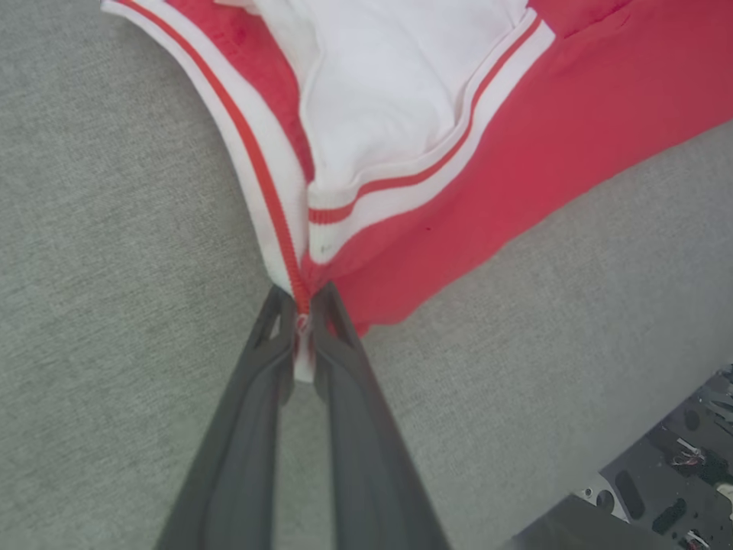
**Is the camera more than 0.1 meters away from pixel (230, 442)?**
No

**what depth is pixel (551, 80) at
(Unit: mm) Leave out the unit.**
189

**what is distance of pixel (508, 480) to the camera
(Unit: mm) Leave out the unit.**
188

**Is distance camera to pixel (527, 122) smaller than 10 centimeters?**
No

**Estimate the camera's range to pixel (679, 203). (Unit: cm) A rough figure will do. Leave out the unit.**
22

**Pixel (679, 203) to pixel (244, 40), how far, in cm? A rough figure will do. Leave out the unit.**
24

